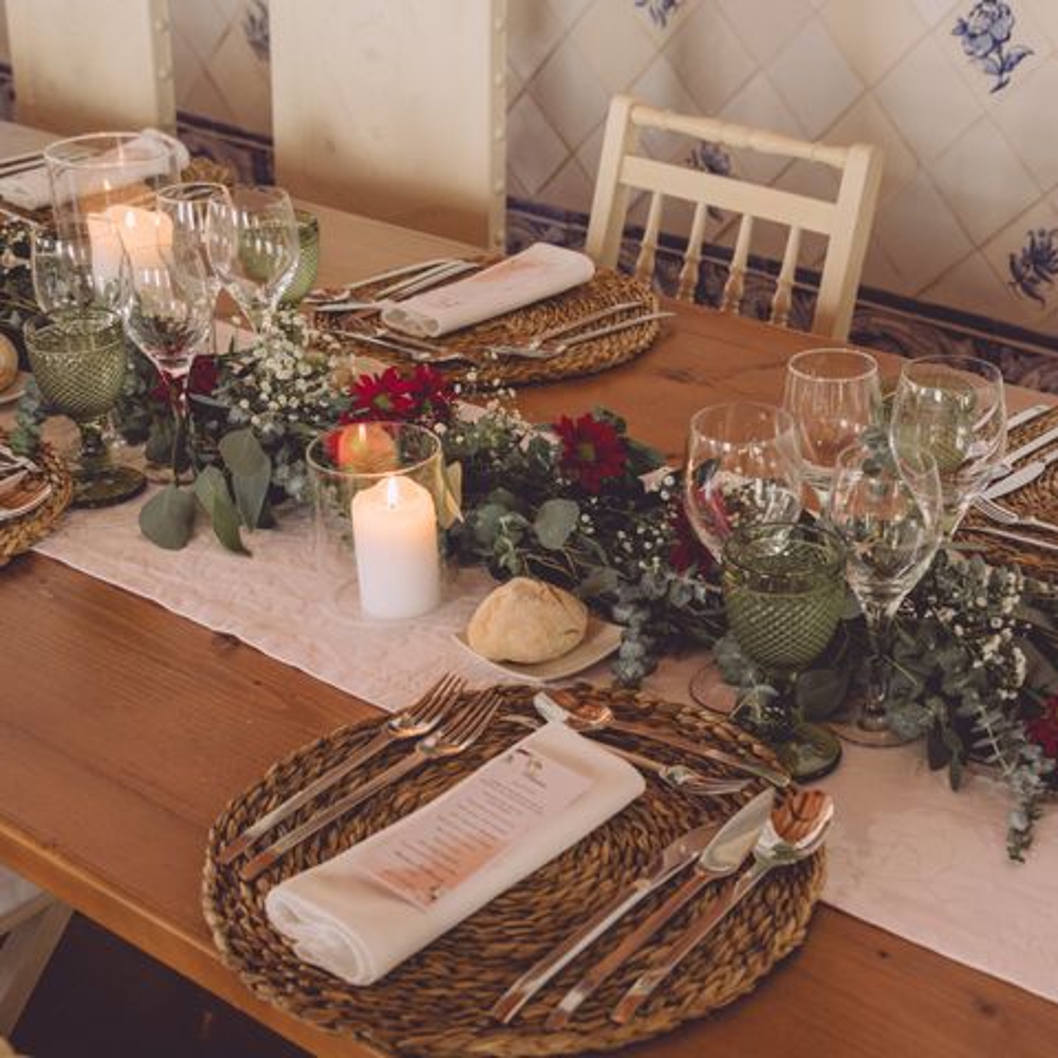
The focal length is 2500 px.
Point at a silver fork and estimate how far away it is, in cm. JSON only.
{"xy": [386, 776], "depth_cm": 155.4}
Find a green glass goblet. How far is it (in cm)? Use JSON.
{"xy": [787, 618], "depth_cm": 157.9}
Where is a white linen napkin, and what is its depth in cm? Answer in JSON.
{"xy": [402, 926], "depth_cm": 141.2}
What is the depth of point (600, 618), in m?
1.76
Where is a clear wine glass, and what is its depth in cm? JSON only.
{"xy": [884, 554], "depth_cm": 160.2}
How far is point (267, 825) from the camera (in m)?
1.50
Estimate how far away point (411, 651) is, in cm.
172.1
